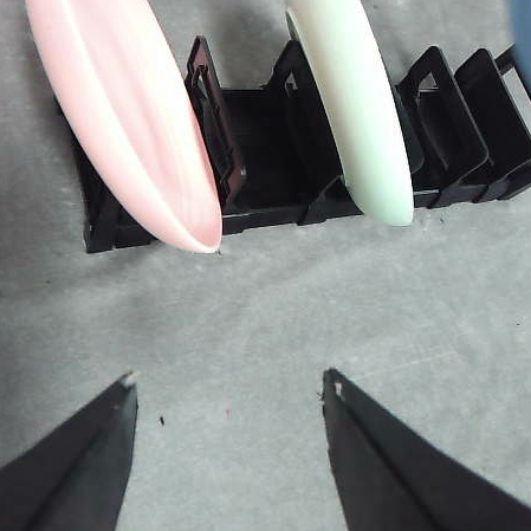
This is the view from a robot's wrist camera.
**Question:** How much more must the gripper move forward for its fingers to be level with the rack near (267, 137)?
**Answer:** 12.8 in

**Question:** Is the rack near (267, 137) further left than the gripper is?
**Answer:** no

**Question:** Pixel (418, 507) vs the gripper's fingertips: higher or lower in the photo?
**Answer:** lower

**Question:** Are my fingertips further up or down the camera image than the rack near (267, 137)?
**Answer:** down

